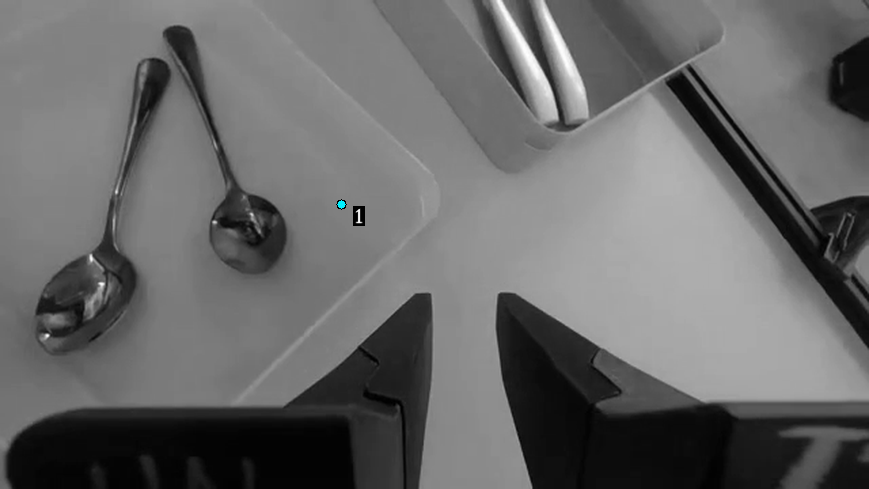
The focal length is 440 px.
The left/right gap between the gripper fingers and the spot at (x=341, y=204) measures 6.6 cm to the left.
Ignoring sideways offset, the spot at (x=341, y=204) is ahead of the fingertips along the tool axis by 16.4 cm.
